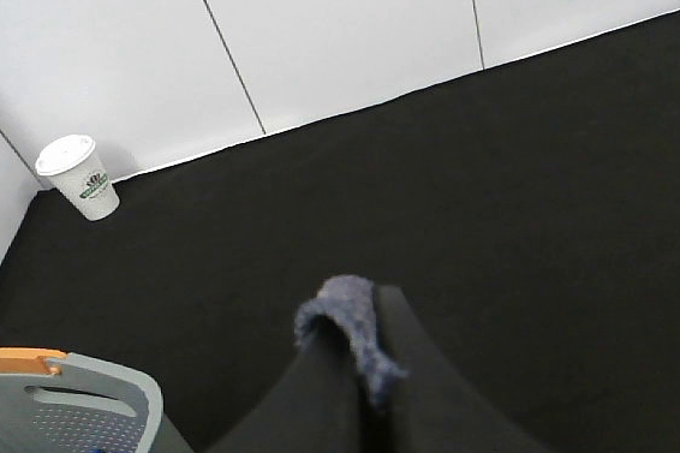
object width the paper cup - 7.6 cm
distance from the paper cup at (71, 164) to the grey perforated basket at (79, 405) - 48.3 cm
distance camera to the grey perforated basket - 51.2 cm
